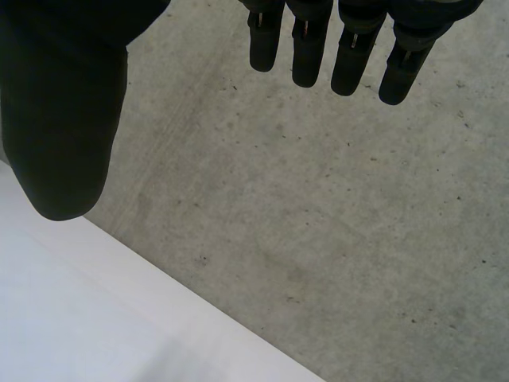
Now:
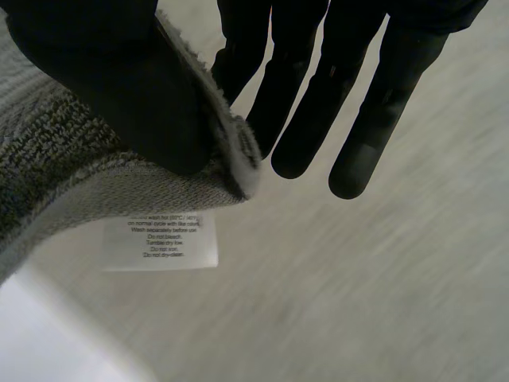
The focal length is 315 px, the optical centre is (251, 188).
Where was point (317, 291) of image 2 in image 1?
[495, 275]
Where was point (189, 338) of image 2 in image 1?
[378, 338]
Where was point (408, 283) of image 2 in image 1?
out of view
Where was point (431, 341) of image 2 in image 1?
out of view
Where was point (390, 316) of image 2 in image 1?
out of view
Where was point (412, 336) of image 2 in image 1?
out of view
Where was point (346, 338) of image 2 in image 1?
out of view
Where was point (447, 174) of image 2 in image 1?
out of view
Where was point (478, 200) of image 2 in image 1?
out of view
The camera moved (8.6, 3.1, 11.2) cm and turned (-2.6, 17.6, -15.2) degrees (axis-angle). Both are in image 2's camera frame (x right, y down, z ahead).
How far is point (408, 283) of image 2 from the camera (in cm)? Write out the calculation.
Match in image 1: out of view, so can't triangulate
Depth: about 64.4 cm
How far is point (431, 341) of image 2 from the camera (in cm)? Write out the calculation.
Match in image 1: out of view, so can't triangulate
Depth: about 66.2 cm
